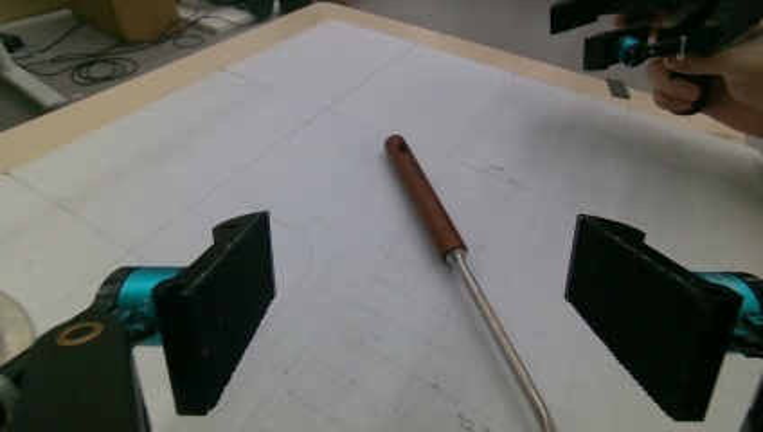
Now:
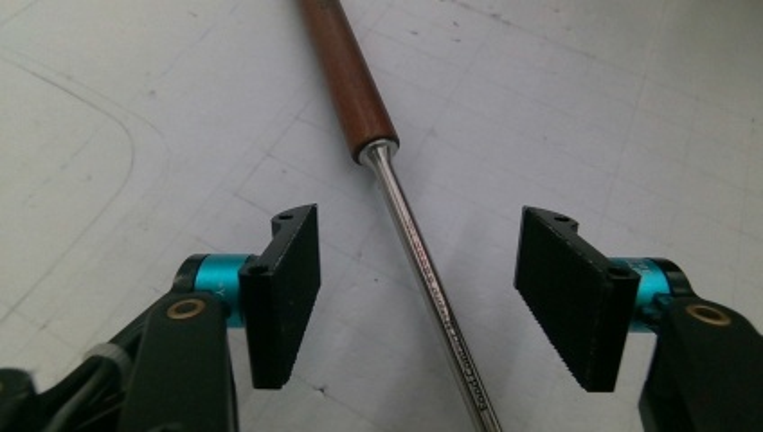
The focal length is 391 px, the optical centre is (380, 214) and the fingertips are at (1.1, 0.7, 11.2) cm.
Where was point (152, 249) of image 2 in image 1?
[329, 305]
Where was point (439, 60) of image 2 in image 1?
[481, 206]
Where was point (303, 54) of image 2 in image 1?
[400, 200]
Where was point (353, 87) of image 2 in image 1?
[440, 220]
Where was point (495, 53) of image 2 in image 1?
[514, 203]
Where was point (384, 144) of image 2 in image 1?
[460, 251]
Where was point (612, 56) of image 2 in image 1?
[587, 206]
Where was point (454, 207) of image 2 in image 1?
[500, 290]
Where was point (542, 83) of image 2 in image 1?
[545, 221]
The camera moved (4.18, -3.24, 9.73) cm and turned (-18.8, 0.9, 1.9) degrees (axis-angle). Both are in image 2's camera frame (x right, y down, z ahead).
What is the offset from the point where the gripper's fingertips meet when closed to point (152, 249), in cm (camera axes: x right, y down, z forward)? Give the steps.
Same point in image 1: (329, 305)
Lens distortion: small
With the camera's turn undone = (329, 305) rotated by (18.8, -0.9, -1.9) degrees = (325, 177)
Disparity in x = 325 - 152 = 173 px
Pixels from centre = 325 - 380 = -55 px
Depth = (focal length * move right - pixels from centre * move ahead) / disparity = (391 * 4.18 - (-55) * 9.73) / 173 = (1634.38 - (-535.15)) / 173 = 2169.53 / 173 = 12.5 cm
Right of the camera = (x - centre x) * depth / focal length = (152 - 380) * 12.5 / 391 = -7.3 cm
Down from the camera = (y - centre y) * depth / focal length = (249 - 214) * 12.5 / 391 = 1.1 cm
From the fingertips = (right, down, depth) - fingertips = (-7.3, 1.1, 12.5) - (1.1, 0.7, 11.2) = (-8.4, 0.4, 1.3) cm
Would closing now pinch that exact spot? no
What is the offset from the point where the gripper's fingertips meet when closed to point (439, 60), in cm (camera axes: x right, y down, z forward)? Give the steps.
Same point in image 1: (481, 206)
Lens distortion: small
With the camera's turn undone = (481, 206) rotated by (18.8, -0.9, -1.9) degrees = (478, 69)
Disparity in x = 478 - 439 = 39 px
Pixels from centre = 478 - 380 = 98 px
Depth = (focal length * move right - pixels from centre * move ahead) / disparity = (391 * 4.18 - 98 * 9.73) / 39 = (1634.38 - 953.54) / 39 = 680.84 / 39 = 17.5 cm
Right of the camera = (x - centre x) * depth / focal length = (439 - 380) * 17.5 / 391 = 2.6 cm
Down from the camera = (y - centre y) * depth / focal length = (60 - 214) * 17.5 / 391 = -6.9 cm
From the fingertips = (right, down, depth) - fingertips = (2.6, -6.9, 17.5) - (1.1, 0.7, 11.2) = (1.5, -7.6, 6.3) cm
Would closing now pinch that exact spot? no
